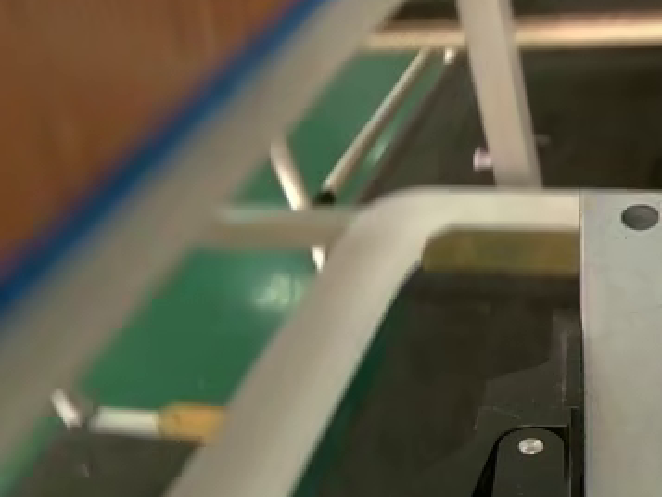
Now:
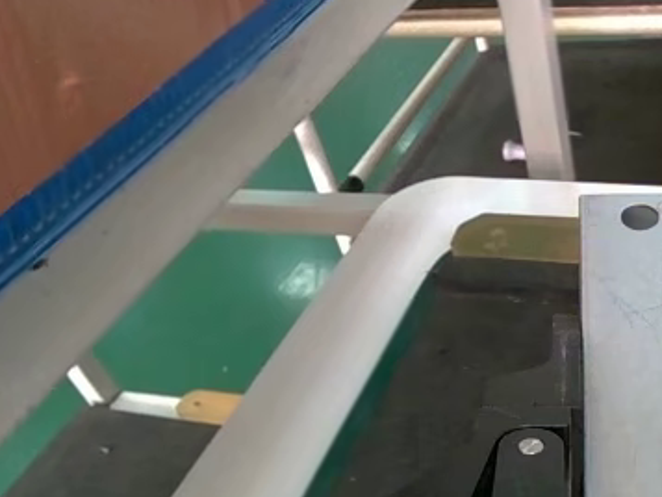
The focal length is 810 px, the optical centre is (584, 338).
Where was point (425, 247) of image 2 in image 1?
[398, 258]
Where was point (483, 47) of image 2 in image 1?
[449, 58]
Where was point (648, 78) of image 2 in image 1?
[614, 85]
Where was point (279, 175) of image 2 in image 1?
[253, 191]
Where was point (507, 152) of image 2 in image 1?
[477, 161]
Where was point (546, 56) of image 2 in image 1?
[509, 67]
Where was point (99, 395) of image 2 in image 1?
[77, 417]
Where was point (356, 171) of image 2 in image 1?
[328, 184]
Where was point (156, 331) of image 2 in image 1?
[131, 349]
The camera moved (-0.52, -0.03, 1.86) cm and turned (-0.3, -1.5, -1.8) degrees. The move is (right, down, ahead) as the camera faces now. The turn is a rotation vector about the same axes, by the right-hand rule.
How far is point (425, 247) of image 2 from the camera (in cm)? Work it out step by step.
Match in image 1: (398, 258)
Lens distortion: small
With the camera's turn undone = (398, 258) rotated by (0.3, 1.5, 1.8) degrees = (423, 249)
Shift in x = 423 − 425 = -2 px, too small to triangulate
Estimated depth ≈ 53.9 cm
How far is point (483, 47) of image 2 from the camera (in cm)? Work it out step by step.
Match in image 1: (449, 58)
Lens distortion: small
With the camera's turn undone = (449, 58) rotated by (0.3, 1.5, 1.8) degrees = (479, 51)
Shift in x = 479 − 483 = -4 px, too small to triangulate
Estimated depth ≈ 166.3 cm
